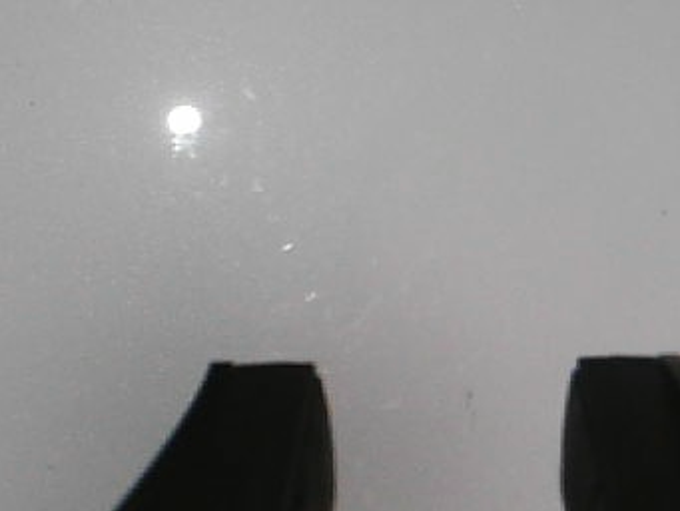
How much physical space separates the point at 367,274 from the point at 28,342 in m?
0.117

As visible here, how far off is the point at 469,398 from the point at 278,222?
9.4cm

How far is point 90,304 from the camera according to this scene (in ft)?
1.157

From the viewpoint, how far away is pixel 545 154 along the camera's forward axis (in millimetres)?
375

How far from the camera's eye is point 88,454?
13.08 inches

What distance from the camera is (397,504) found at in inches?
12.75

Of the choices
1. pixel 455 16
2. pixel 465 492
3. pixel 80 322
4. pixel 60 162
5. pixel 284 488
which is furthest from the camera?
pixel 455 16

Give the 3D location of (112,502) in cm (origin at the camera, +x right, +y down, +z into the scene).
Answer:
(-7.1, 7.7, 32.7)

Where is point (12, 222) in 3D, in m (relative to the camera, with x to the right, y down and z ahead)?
(-0.117, -0.012, 0.366)

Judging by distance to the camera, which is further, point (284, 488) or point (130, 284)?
point (130, 284)

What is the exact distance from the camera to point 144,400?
0.339 metres

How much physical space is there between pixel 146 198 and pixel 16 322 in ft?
0.199

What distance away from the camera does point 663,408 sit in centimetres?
10.4

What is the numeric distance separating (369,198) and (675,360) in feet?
0.834

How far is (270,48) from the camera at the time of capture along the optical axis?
396mm

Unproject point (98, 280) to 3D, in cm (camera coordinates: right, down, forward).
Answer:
(-8.4, 0.8, 35.6)

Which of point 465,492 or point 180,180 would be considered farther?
point 180,180

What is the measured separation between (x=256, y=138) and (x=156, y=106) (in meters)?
0.041

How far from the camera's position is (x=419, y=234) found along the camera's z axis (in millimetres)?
362

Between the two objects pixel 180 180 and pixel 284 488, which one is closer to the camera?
pixel 284 488

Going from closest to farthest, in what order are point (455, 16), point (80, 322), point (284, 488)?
point (284, 488), point (80, 322), point (455, 16)

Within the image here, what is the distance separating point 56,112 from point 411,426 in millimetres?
180

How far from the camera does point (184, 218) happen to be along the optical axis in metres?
0.365
